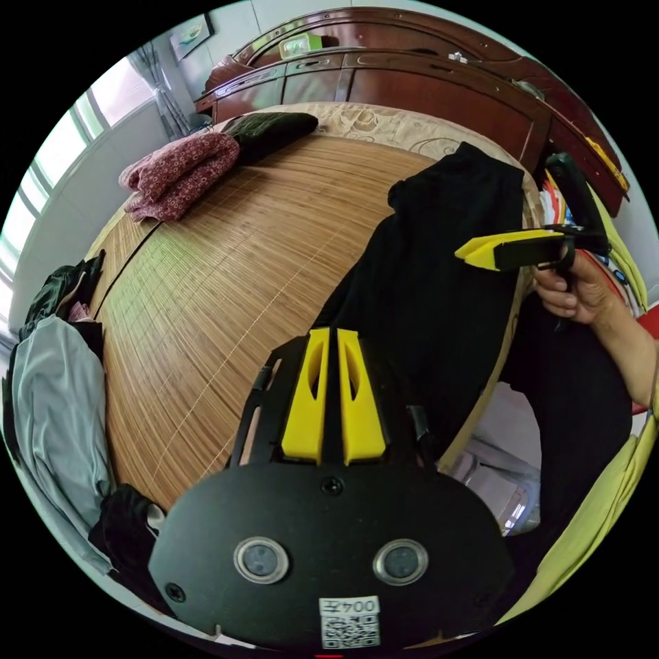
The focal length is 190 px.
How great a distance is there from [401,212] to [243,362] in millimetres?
306

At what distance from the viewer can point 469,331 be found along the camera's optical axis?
0.633ft

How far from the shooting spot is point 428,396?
178mm

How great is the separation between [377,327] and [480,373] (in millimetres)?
132

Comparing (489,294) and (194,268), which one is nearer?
(489,294)

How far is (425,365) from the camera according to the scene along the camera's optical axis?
0.188 meters

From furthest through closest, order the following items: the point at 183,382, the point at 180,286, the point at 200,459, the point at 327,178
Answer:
1. the point at 327,178
2. the point at 180,286
3. the point at 183,382
4. the point at 200,459

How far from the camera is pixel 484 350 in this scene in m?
0.185

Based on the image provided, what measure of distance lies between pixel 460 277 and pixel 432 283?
4.5 cm

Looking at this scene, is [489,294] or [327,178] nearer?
[489,294]

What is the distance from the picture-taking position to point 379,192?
11.87 inches

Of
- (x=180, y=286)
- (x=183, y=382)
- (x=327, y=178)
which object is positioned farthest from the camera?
(x=327, y=178)

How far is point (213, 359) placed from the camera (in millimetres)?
230

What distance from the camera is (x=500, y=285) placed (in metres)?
0.206

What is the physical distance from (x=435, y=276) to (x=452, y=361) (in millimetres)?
109

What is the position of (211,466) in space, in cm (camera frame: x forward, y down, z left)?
(18.4, 16.7, 15.3)

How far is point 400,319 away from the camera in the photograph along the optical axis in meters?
0.209

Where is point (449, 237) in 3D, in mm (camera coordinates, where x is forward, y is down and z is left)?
(237, -146, -177)

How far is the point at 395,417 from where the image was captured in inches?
2.81

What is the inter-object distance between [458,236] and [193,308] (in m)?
0.426

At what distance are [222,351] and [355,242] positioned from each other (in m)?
0.239

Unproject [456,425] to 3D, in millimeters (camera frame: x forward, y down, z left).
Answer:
(169, 96, -134)

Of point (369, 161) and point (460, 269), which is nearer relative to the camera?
point (460, 269)
